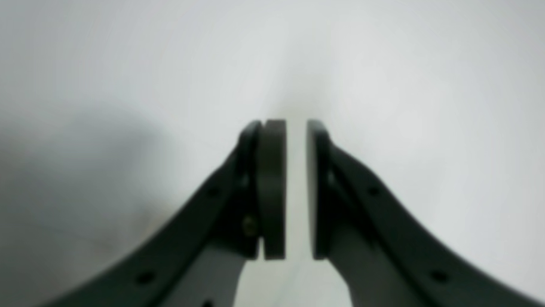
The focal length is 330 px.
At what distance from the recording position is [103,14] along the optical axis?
27.5 centimetres

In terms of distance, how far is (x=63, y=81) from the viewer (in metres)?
0.25

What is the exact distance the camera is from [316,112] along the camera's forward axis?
271 millimetres

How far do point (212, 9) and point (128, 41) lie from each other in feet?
0.24

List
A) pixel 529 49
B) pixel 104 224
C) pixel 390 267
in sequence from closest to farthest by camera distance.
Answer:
pixel 390 267 < pixel 104 224 < pixel 529 49

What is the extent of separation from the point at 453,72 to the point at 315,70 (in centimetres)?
13.6

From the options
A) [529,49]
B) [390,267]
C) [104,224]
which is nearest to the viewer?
[390,267]

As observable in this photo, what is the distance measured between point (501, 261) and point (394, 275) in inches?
10.06

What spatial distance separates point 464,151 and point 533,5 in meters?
0.21

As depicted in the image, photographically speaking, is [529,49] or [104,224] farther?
[529,49]

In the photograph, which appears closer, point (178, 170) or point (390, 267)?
point (390, 267)

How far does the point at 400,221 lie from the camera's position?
2.76 inches

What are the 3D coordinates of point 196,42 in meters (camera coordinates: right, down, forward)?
(-0.062, -0.092, 0.278)

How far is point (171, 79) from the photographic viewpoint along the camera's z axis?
0.27m

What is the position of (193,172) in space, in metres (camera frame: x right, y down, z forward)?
(-0.057, 0.014, 0.243)

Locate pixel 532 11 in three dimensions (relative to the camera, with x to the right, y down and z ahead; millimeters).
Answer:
(285, -155, 342)

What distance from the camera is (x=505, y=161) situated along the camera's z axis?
278 mm

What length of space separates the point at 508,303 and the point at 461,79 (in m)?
0.30

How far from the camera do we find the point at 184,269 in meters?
0.06

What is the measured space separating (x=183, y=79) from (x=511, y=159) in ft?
0.96

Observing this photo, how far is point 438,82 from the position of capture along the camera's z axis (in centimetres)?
29.6

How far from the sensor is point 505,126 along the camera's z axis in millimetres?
290

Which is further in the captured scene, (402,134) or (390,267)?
(402,134)
